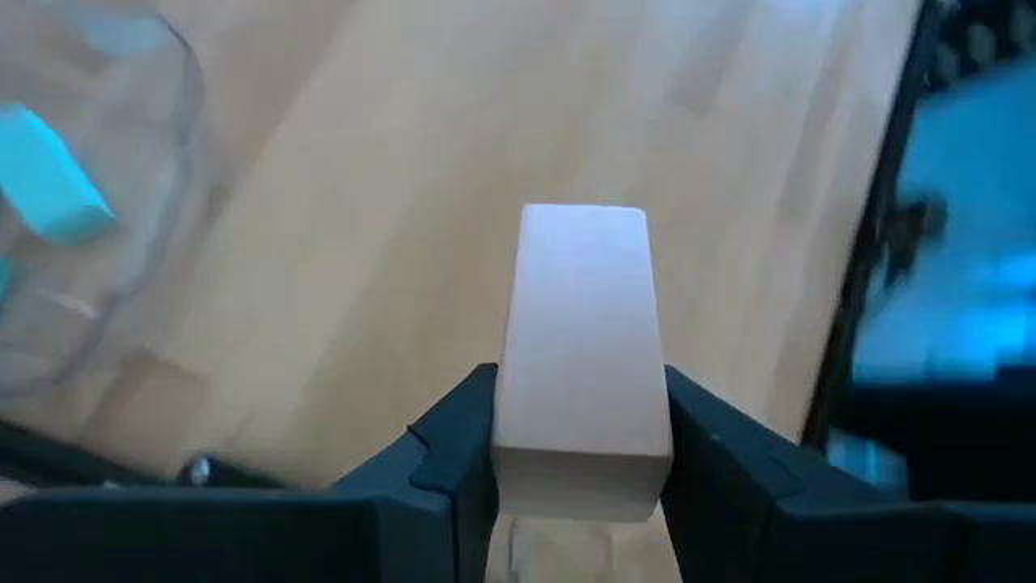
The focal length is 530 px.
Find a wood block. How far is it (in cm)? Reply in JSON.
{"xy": [580, 415], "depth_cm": 8.2}
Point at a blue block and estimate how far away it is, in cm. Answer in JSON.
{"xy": [52, 195], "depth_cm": 26.6}
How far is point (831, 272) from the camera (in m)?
0.49
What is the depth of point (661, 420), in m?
0.08
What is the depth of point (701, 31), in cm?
46.9
